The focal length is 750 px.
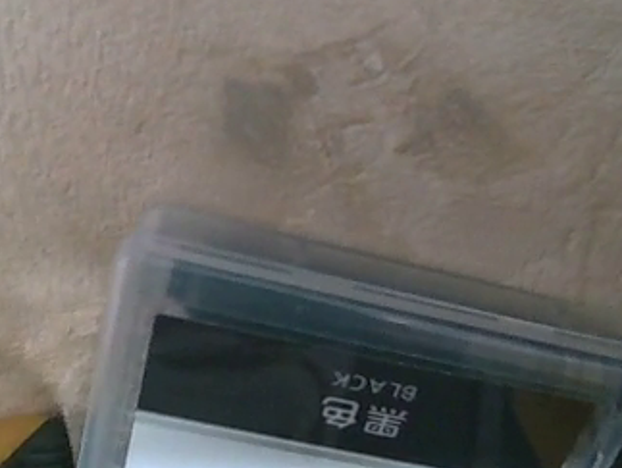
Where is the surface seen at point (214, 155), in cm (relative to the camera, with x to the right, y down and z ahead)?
(-1.0, -0.8, 7.6)

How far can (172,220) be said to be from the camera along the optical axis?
7.9 centimetres

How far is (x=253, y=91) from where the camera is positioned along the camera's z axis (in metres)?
0.072

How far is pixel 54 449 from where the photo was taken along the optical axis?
0.091 meters

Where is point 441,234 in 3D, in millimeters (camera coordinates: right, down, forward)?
(14, 0, 80)

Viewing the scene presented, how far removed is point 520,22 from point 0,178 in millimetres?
54

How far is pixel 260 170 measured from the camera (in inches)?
3.01

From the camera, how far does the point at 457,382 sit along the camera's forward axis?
0.256ft

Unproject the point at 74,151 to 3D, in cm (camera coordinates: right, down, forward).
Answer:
(-2.4, -0.8, 7.6)

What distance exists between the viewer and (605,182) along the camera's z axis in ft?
0.251

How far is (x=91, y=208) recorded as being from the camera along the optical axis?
7.9cm

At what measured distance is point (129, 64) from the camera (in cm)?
7.1

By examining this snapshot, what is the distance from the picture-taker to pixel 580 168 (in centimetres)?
7.6

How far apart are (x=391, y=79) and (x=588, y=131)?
0.020 metres

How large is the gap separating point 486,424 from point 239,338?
0.028 metres

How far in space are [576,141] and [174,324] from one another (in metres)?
0.044

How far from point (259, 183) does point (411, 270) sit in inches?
0.75
